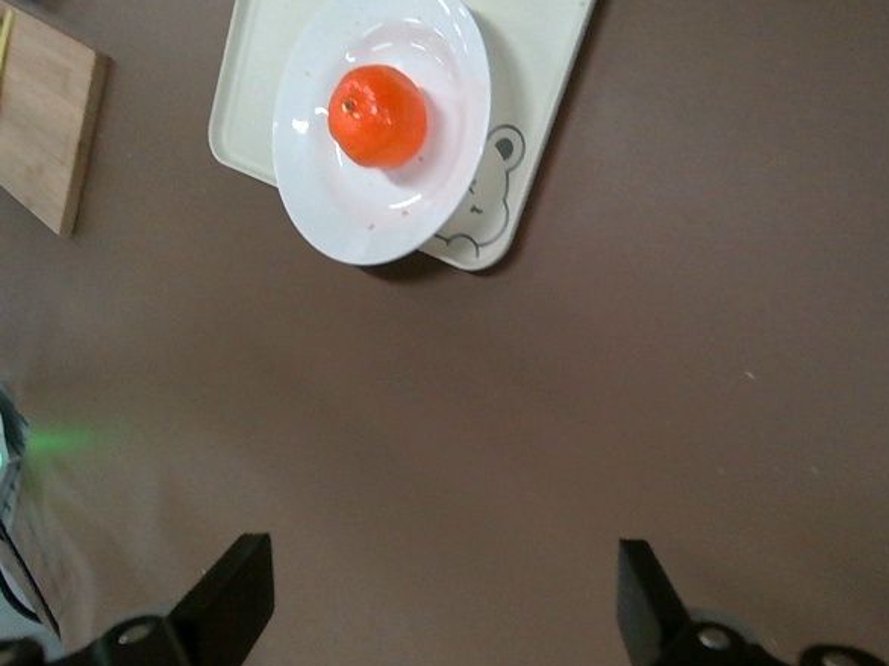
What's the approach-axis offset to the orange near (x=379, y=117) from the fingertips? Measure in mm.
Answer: Around 289 mm to go.
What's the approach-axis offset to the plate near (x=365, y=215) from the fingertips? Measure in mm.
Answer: Around 345 mm to go.
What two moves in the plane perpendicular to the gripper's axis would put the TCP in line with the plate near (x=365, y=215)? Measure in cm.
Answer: Move 8.9 cm left and 12.4 cm up.
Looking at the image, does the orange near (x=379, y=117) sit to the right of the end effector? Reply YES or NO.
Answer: NO
